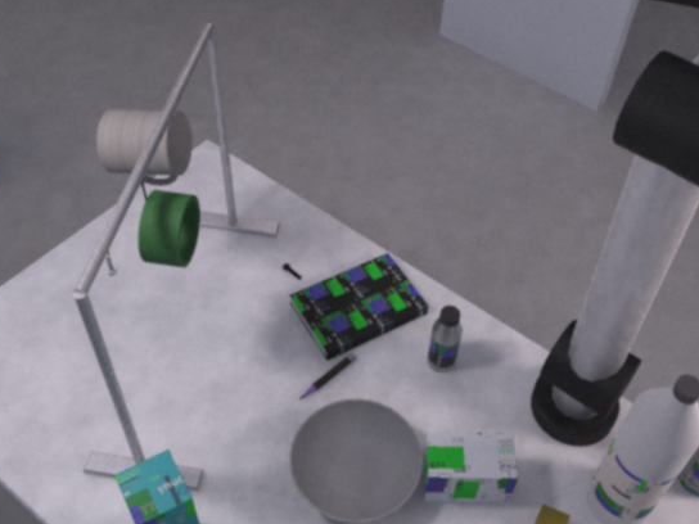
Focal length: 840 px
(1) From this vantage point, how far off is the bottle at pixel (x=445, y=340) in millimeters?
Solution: Approx. 1233 millimetres
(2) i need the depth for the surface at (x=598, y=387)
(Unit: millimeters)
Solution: Approx. 1125 millimetres
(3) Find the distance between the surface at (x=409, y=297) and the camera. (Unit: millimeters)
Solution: Approx. 1365 millimetres
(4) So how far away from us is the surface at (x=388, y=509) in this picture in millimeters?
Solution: Approx. 1131 millimetres
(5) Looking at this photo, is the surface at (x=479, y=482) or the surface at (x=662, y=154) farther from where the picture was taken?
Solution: The surface at (x=479, y=482)
